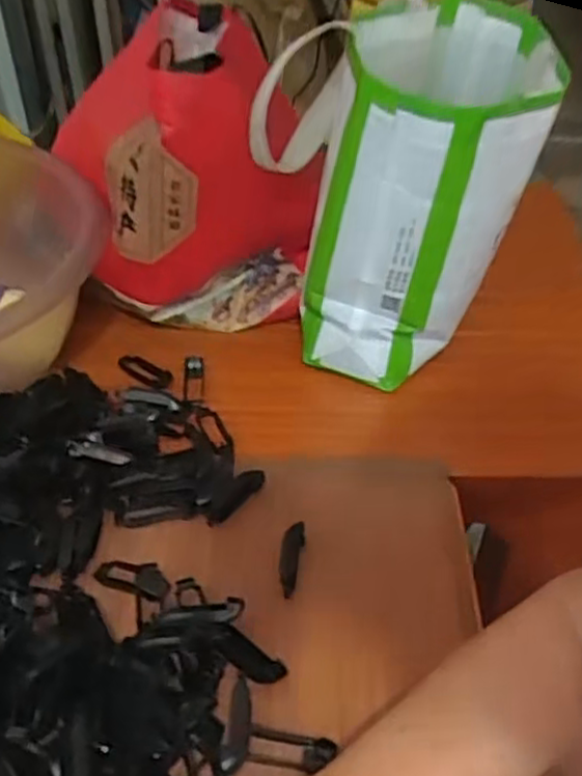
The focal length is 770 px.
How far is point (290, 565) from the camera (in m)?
0.505
